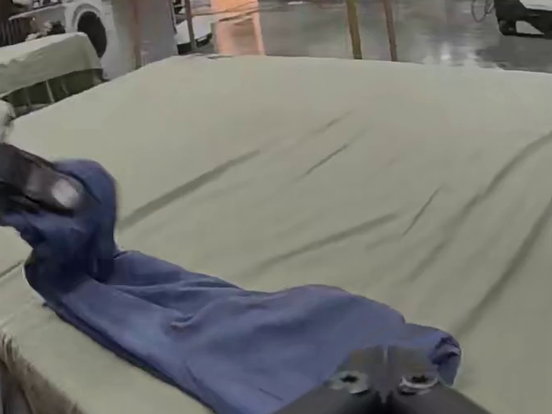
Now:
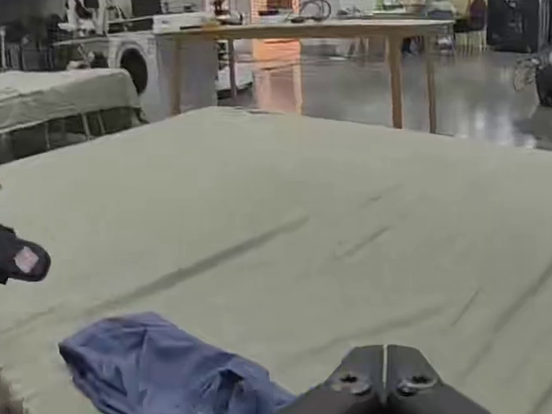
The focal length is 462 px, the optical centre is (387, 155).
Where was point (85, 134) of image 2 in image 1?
[48, 100]
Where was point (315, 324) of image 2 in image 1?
[279, 236]
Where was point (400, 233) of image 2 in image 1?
[358, 150]
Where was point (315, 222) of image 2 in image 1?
[276, 148]
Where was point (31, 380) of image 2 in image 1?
[19, 321]
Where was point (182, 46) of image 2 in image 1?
[138, 4]
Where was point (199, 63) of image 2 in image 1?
[157, 20]
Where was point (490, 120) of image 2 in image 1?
[454, 51]
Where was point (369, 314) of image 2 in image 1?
[330, 223]
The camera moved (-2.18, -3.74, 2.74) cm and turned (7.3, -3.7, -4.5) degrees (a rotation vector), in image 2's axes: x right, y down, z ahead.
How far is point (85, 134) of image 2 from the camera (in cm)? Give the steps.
In image 1: (48, 100)
Lens distortion: too large to triangulate
Estimated depth ≈ 214.5 cm
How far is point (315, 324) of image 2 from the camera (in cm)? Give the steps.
In image 1: (279, 236)
Lens distortion: too large to triangulate
Estimated depth ≈ 50.1 cm
